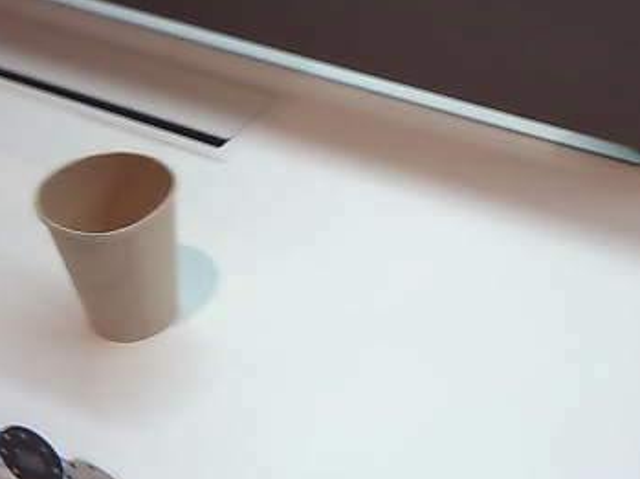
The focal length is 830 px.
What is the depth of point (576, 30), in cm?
61.4
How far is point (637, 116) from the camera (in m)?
0.635
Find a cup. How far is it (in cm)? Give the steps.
Position in the image: (107, 204)
Edge pixels: (103, 155), (109, 338)
Apparent size = √((109 − 103)² + (338 − 155)²) = 183 px
Actual size ≈ 10.7 cm
Depth = focal length × actual size ÷ apparent size = 830 × 10.7 ÷ 183 = 48.5 cm
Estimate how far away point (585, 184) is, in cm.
64.6
